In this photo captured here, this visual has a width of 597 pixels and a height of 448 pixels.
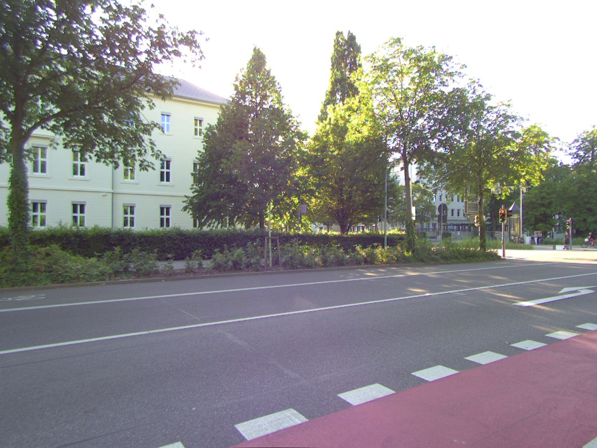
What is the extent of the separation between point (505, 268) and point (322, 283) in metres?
8.75

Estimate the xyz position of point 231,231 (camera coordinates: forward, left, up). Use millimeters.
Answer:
(20054, 3716, -384)

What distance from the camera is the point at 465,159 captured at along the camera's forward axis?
74.9 ft

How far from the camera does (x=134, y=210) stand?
3094cm

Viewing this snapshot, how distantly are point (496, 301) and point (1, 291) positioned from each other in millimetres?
11536

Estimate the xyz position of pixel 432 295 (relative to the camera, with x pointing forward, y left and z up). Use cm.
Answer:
(836, -297, -153)

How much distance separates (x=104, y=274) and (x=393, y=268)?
35.0 ft

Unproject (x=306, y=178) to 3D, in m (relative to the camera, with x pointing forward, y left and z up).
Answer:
(24.06, -0.51, 2.85)

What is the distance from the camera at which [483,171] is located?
78.8 feet

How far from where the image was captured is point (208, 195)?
2319cm

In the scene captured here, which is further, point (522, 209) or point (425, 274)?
point (522, 209)

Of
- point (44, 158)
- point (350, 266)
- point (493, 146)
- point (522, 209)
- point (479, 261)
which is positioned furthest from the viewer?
point (522, 209)

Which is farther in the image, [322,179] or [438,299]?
[322,179]

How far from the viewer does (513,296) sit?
8.51 metres

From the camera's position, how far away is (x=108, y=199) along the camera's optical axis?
29.4 meters

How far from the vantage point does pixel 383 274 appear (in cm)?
1250

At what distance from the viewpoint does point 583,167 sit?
5483cm

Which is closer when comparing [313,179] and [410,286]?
[410,286]

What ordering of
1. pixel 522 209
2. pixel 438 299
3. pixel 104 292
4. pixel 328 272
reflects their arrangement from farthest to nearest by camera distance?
pixel 522 209 > pixel 328 272 > pixel 104 292 > pixel 438 299

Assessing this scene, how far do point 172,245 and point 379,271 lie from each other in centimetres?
1029

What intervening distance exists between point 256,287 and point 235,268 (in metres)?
4.26

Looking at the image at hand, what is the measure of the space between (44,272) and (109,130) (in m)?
4.40

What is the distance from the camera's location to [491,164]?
66.1 ft
